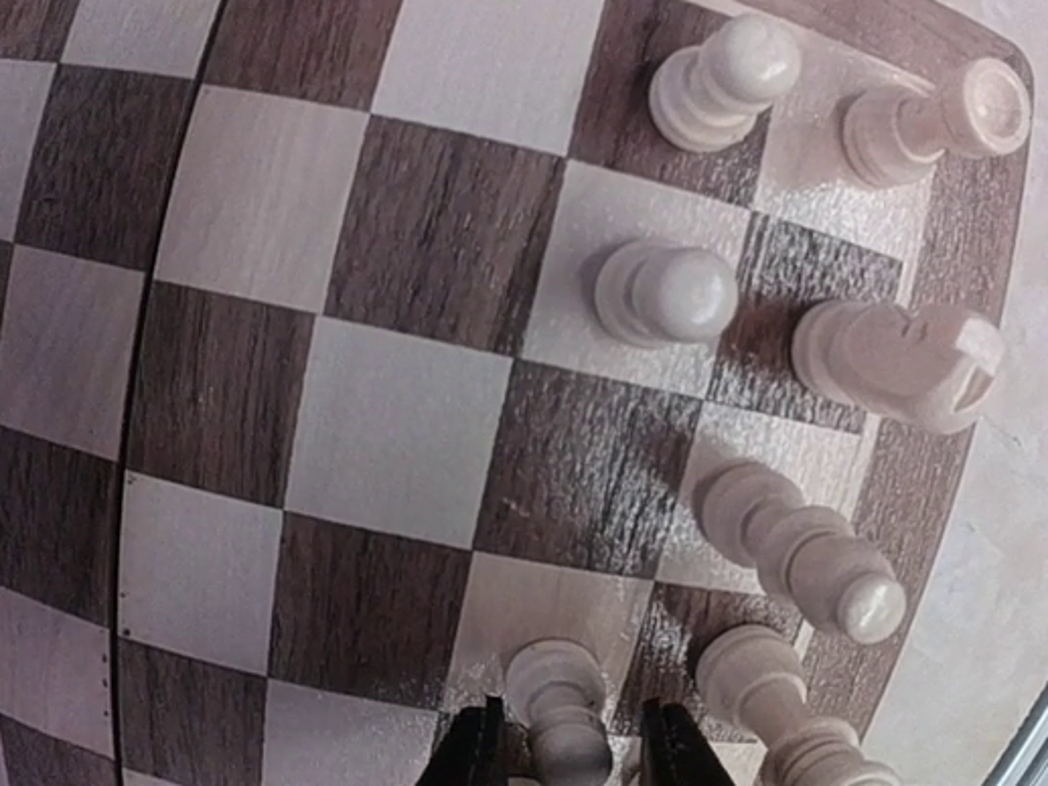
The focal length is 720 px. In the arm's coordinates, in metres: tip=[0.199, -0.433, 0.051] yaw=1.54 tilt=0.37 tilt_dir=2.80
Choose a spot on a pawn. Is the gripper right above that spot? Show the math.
Pawn: at (716, 86)
Going straight down, the gripper lands at: (572, 734)
Gap right in the picture: about 0.020 m
Gap up in the picture: about 0.089 m
Picture right, in the arm's axes = (cos(yaw), sin(yaw)) = (cos(1.54), sin(1.54)) = (0.031, 1.000)
Picture up, in the arm's axes = (-sin(yaw), cos(yaw)) = (-1.000, 0.031)
Move = gap right * picture right + gap up * picture up = 0.020 * (0.031, 1.000) + 0.089 * (-1.000, 0.031) = (-0.088, 0.023) m
New position = tip + move = (0.199, -0.433) + (-0.088, 0.023) = (0.111, -0.410) m
Length of the move = sqrt((-0.088)^2 + 0.023^2) = 0.091 m
Lined up (within 0.02 m)? 0.091 >= 0.02, so no
